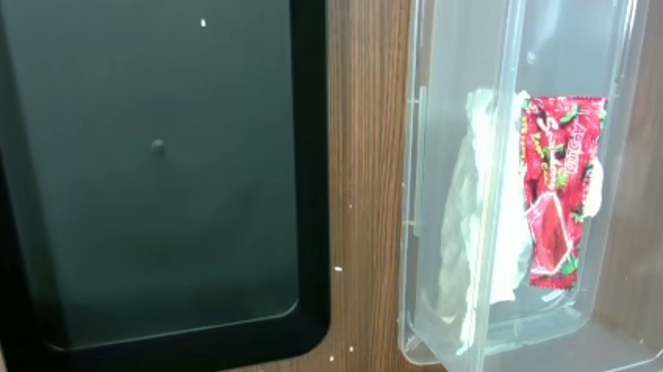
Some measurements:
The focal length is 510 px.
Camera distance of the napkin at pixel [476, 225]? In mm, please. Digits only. 294
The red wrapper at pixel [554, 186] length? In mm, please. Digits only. 129
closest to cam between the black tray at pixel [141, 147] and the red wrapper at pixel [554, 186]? black tray
